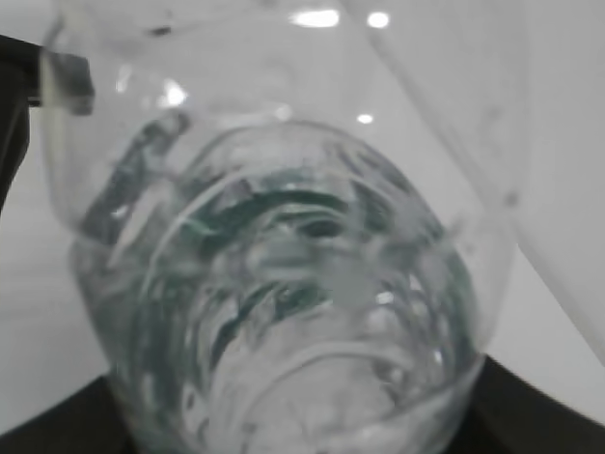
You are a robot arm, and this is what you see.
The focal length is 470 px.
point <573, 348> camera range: 0.490 m
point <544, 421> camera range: 0.068 m
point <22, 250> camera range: 0.362 m
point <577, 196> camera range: 0.469 m
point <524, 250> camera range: 0.536 m
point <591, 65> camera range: 0.433 m
